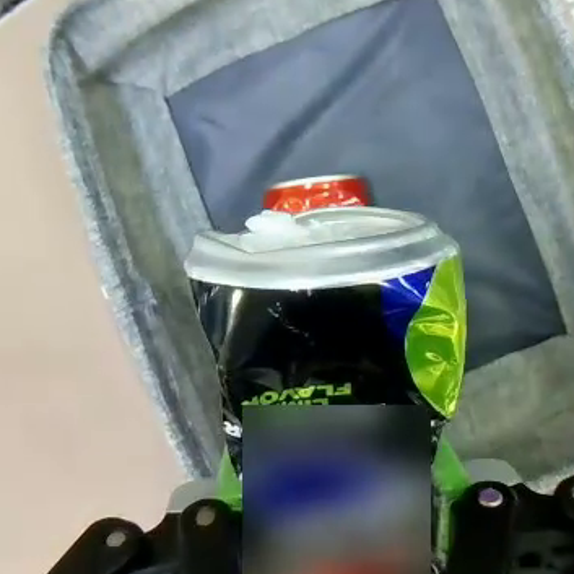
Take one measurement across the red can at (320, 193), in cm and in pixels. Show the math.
Real size ≈ 5.1 cm
Endpoints: (263, 200), (368, 188)
Size in the image = √((368 − 263)² + (200 − 188)²) = 106 px
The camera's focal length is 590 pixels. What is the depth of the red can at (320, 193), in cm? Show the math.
Distance = focal length × real size ÷ size in the image = 590 × 5.1 ÷ 106 = 28.4 cm
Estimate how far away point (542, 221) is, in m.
0.289
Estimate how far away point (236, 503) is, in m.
0.107
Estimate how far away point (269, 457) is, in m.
0.102
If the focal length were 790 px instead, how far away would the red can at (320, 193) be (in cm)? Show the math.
Distance = focal length × real size ÷ size in the image = 790 × 5.1 ÷ 106 = 38.0 cm
